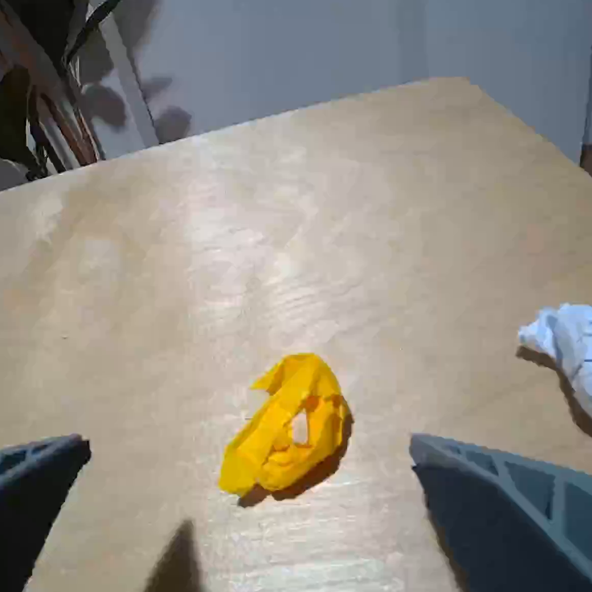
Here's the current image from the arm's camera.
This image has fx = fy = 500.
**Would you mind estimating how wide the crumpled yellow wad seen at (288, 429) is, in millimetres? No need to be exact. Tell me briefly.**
31 mm wide.

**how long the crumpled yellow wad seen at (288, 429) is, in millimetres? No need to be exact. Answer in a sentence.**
It measures roughly 45 mm.

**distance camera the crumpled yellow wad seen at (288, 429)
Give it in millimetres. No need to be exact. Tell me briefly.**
About 149 mm.

